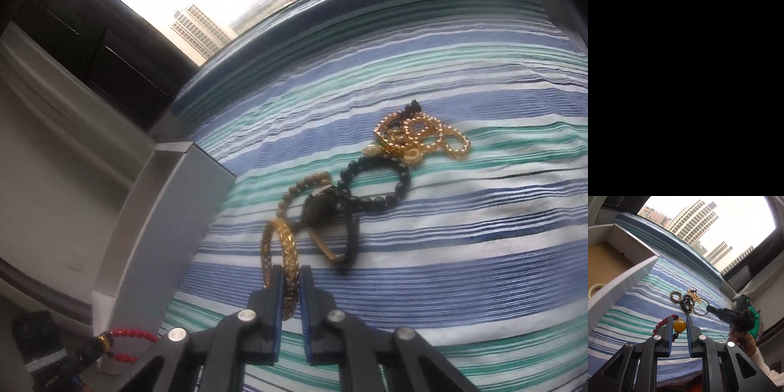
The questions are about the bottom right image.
1. Is pixel x=682, y=264 nearer the camera than the white box at x=604, y=301 is?
1: No
2: Yes
1
2. Give the depth of pixel x=650, y=294 relative to the camera.
1: 327 mm
2: 208 mm
3: 84 mm
4: 132 mm
1
3. Depth of pixel x=693, y=346 from the viewer?
1: 47 mm
2: 32 mm
3: 70 mm
3
4. Which has the larger depth value, pixel x=729, y=273 or pixel x=748, y=318?
1: pixel x=748, y=318
2: pixel x=729, y=273
2
5. need distance pixel x=682, y=264 to the white box at x=604, y=301
1: 676 mm
2: 172 mm
3: 87 mm
4: 342 mm
1
6. Checking: how far is pixel x=670, y=329 from my camera right now?
1: 91 mm
2: 367 mm
3: 182 mm
4: 45 mm
1
